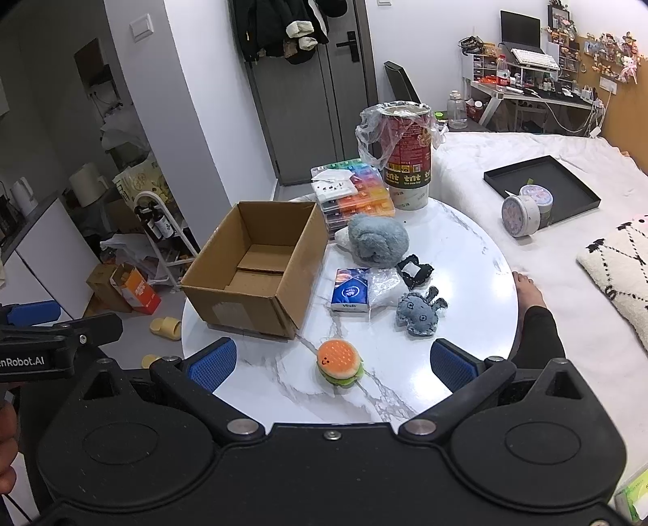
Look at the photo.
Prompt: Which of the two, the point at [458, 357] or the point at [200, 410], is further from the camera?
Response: The point at [458, 357].

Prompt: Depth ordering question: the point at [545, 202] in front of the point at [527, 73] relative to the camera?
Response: Yep.

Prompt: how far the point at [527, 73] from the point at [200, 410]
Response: About 226.2 cm.

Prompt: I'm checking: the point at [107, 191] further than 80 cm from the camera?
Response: Yep.

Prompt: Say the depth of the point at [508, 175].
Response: About 105.7 cm.

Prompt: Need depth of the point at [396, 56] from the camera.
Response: About 152.6 cm.

